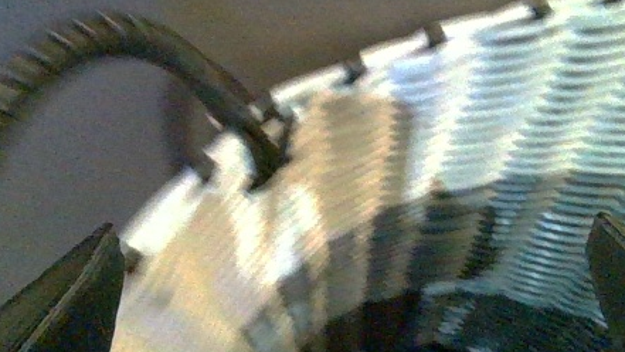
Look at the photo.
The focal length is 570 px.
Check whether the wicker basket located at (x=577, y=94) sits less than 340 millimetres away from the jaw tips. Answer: yes
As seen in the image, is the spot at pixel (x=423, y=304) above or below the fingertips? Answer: below
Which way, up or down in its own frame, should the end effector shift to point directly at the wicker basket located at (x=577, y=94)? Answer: down
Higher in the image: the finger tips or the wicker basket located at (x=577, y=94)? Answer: the wicker basket located at (x=577, y=94)
